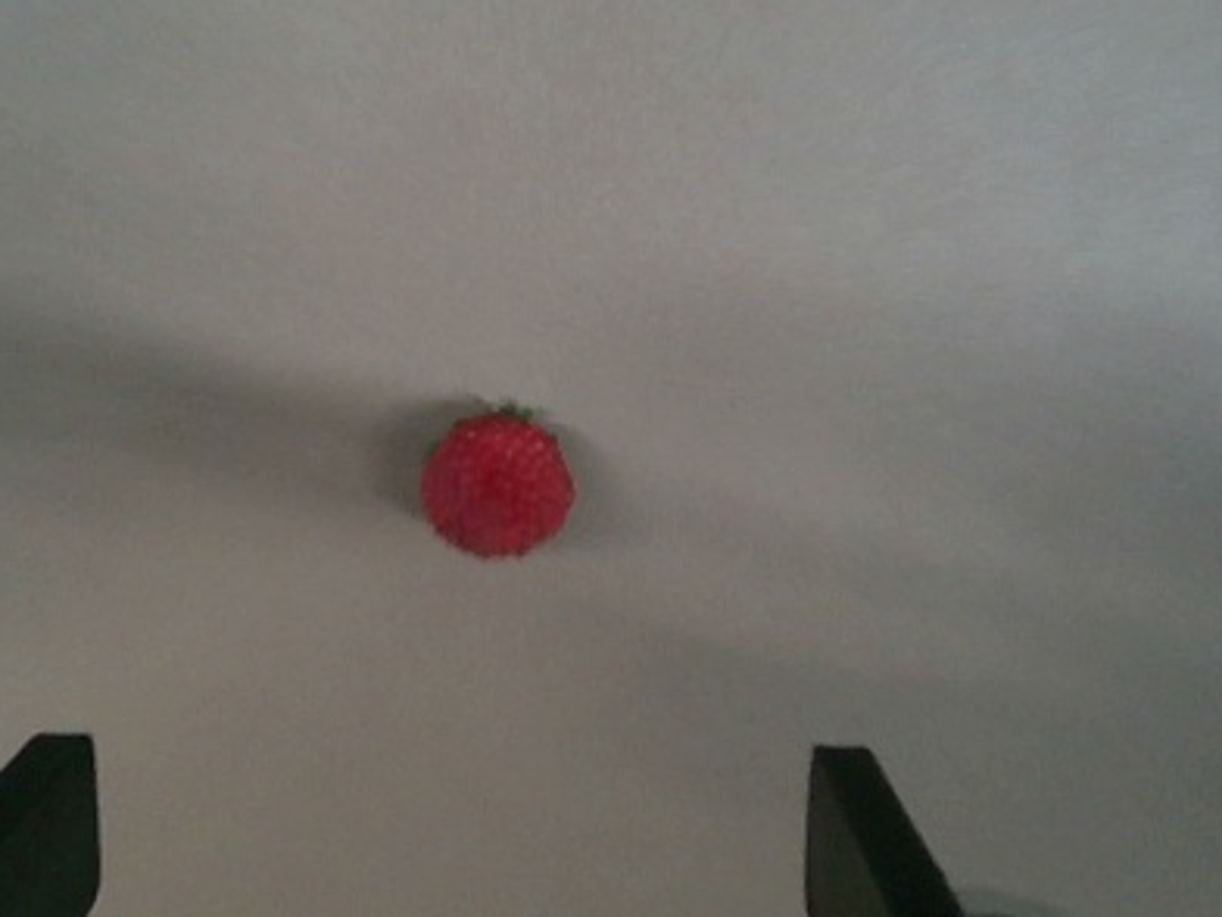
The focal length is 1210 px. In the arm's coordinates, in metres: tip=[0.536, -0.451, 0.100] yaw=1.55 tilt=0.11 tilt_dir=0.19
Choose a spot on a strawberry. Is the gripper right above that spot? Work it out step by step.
Strawberry: pixel (497, 475)
Where the gripper would land: (472, 562)
Error right in the image ≈ 0.007 m
Error up in the image ≈ 0.020 m
Image right, in the arm's axes = (cos(yaw), sin(yaw)) = (cos(1.55), sin(1.55)) = (0.021, 1.000)
Image up, in the arm's axes = (-sin(yaw), cos(yaw)) = (-1.000, 0.021)
Move = error right × image right + error up × image up = 0.007 × (0.021, 1.000) + 0.020 × (-1.000, 0.021) = (-0.020, 0.007) m
New position = tip + move = (0.536, -0.451) + (-0.020, 0.007) = (0.516, -0.444) m
Length of the move = √((-0.020)² + 0.007²) = 0.021 m
Lined up (within 0.02 m)? 0.021 ≥ 0.02, so no
